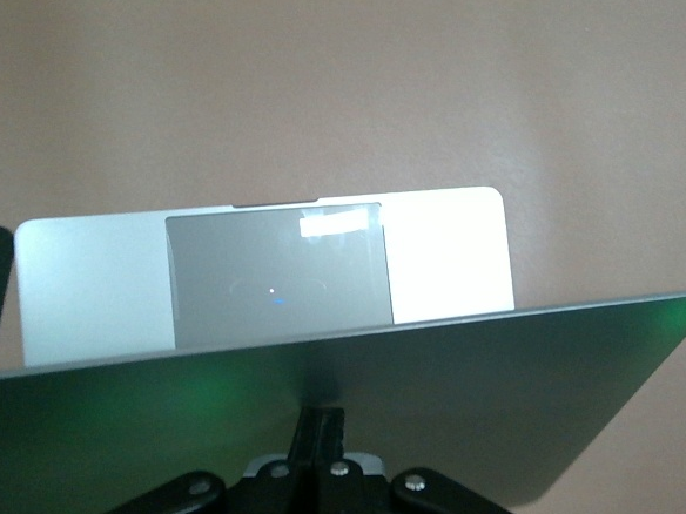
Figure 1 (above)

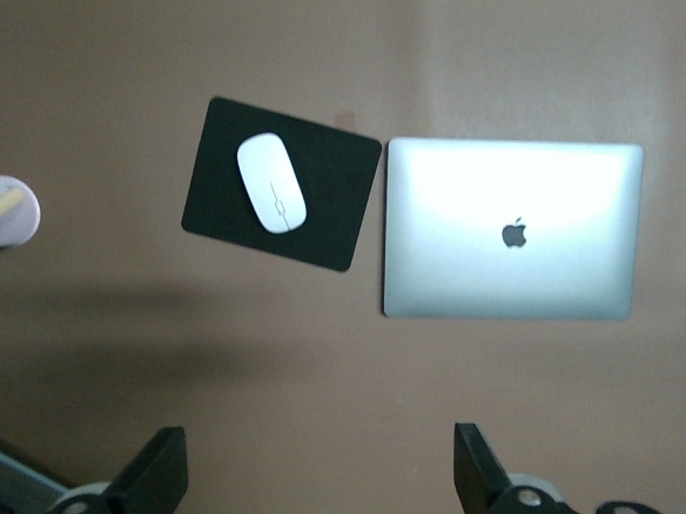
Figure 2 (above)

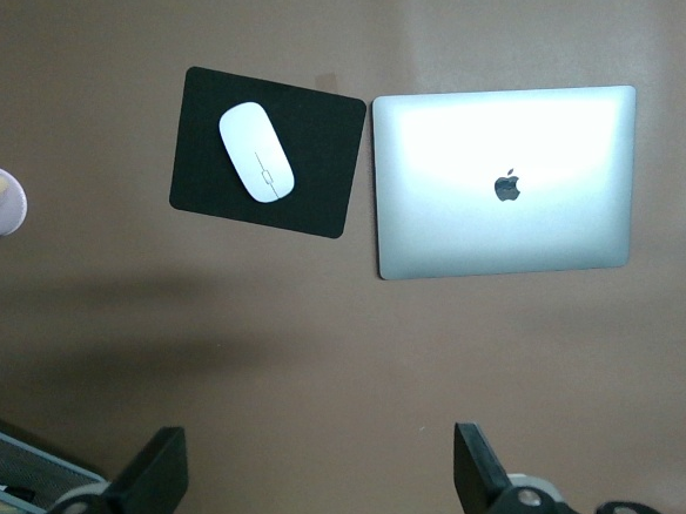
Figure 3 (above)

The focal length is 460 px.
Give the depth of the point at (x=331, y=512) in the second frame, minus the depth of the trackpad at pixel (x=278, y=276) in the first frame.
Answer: 28.9 centimeters
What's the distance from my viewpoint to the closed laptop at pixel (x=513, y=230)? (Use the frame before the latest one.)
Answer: about 53.5 centimeters
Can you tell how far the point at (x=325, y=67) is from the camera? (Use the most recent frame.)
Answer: about 51.3 centimeters
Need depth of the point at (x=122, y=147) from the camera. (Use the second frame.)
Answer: about 53.3 centimeters
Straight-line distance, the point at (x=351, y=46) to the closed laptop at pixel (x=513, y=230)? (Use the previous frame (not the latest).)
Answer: about 28.5 centimeters
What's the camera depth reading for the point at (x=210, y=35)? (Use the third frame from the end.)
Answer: about 30.4 centimeters
